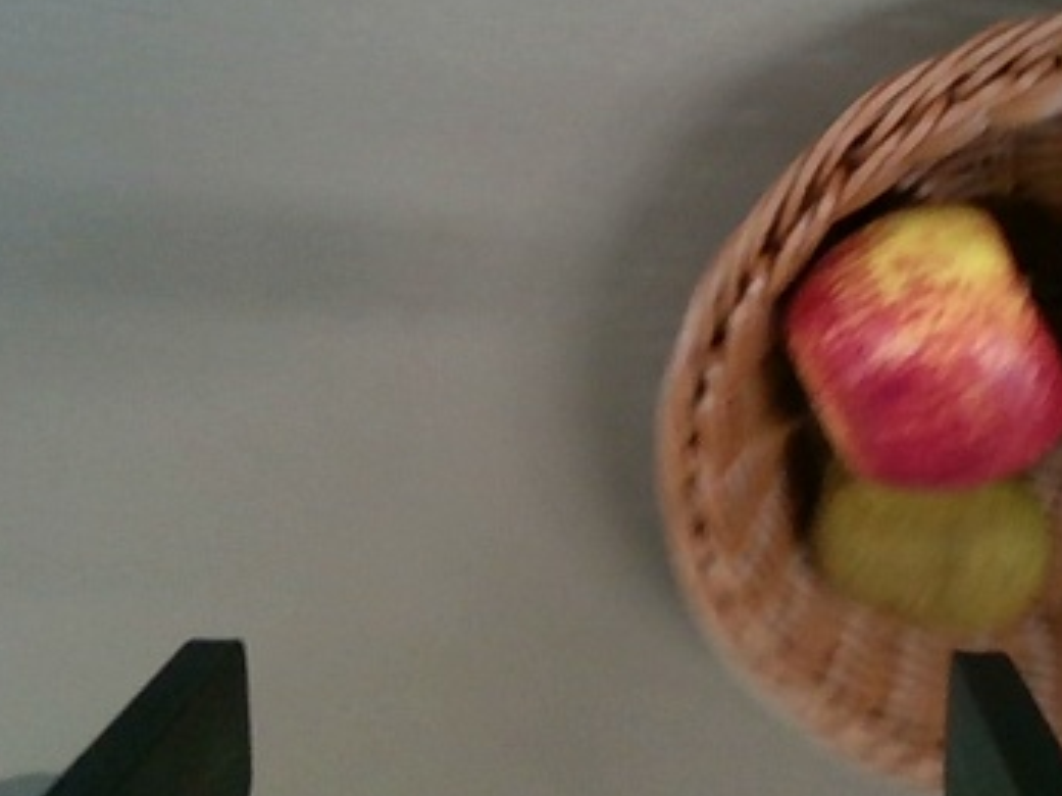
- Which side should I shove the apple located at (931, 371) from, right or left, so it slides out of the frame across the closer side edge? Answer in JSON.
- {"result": "left"}
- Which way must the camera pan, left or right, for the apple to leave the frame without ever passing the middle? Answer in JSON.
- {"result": "left"}
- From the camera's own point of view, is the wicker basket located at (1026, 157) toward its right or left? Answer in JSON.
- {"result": "right"}
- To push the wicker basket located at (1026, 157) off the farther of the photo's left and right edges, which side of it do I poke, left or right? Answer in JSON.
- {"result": "right"}
